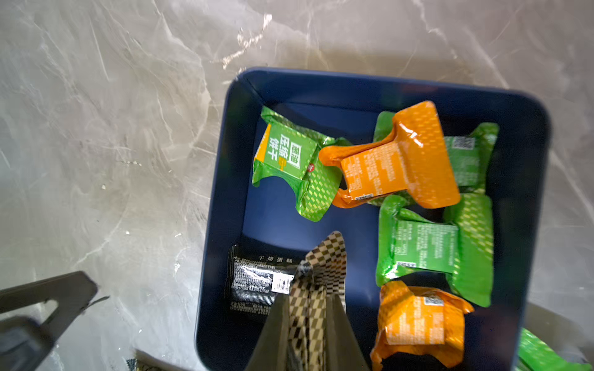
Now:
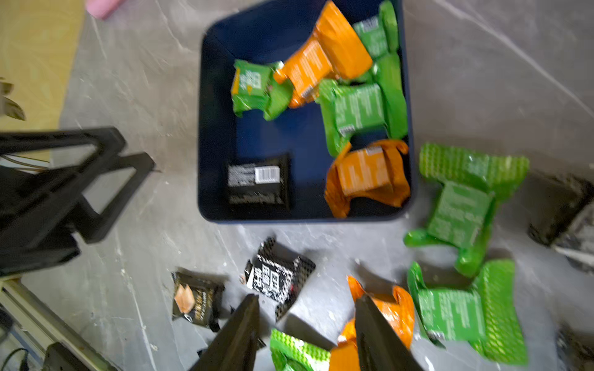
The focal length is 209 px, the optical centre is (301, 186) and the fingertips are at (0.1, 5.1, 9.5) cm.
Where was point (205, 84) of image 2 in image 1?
[226, 142]
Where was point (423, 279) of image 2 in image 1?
out of view
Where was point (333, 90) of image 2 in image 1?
[399, 207]
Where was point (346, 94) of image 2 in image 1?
[415, 222]
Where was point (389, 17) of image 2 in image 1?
[488, 141]
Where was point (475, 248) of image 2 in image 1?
out of view
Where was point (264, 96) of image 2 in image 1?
[301, 180]
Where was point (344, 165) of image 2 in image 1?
[395, 309]
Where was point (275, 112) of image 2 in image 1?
[314, 211]
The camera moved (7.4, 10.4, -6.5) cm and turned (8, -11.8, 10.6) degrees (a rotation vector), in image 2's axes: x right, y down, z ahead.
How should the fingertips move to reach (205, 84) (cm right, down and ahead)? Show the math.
Match in image 1: (226, 142)
Lens distortion: small
Corrected for the turn = (226, 142) rotated by (-8, 11.8, -10.6) degrees = (269, 183)
Shift in y = 183 - 84 = 99 px
Pixels from centre = 183 - 186 = -3 px
Depth = (focal length * move down - pixels from centre * move ahead) / shift = (209 * 10.4 - (-3) * (-6.5)) / 99 = (2173.6 - 19.5) / 99 = 2154.1 / 99 = 21.8 cm
Right of the camera ~ -10.0 cm
Down from the camera ~ -9.9 cm
Offset = (right, down, depth) - fingertips = (-10.0, -9.9, 21.8) - (0.1, 5.1, 9.5) = (-10.1, -15.0, 12.3) cm
If I closed now, would that point be between the fingertips? no
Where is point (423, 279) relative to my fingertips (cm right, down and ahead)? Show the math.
Match in image 1: out of view, so can't triangulate
Depth by eye ~ 16.4 cm
Right of the camera ~ 9.6 cm
Down from the camera ~ 6.8 cm
Offset = (right, down, depth) - fingertips = (9.6, 6.8, 16.4) - (0.1, 5.1, 9.5) = (9.5, 1.7, 6.9) cm
If I closed now, would that point be between the fingertips? no
